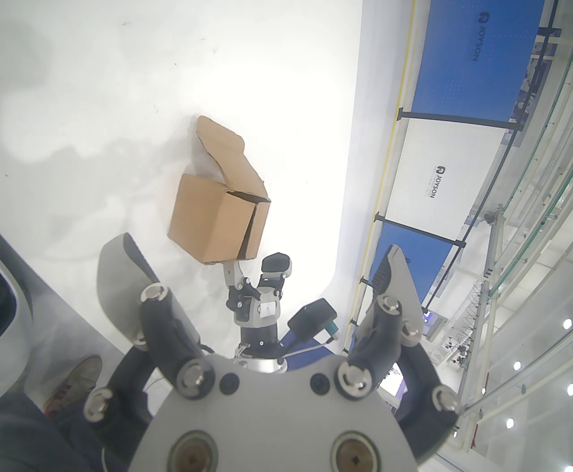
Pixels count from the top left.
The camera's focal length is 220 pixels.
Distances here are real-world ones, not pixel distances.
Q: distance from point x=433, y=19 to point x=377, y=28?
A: 1.00 m
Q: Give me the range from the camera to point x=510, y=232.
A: 4.73 m
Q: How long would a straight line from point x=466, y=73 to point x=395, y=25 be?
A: 0.85 m
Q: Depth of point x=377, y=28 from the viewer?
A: 1.64 m
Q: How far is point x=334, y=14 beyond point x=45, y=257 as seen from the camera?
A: 0.15 m
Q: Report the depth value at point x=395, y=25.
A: 1.82 m
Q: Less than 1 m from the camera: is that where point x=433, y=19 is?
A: no
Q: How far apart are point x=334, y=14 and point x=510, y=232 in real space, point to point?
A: 6.99 m
